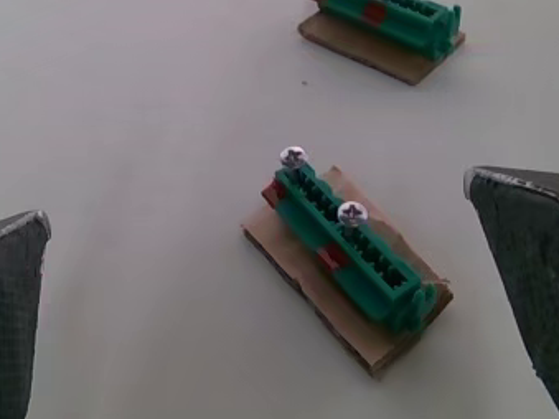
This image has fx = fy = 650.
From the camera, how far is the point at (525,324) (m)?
0.093 m
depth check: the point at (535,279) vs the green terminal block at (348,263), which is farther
the green terminal block at (348,263)
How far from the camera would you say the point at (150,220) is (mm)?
174 mm
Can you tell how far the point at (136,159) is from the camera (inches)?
7.3 in
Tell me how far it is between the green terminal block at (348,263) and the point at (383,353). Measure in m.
0.020 m
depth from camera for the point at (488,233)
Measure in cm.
10.5 cm
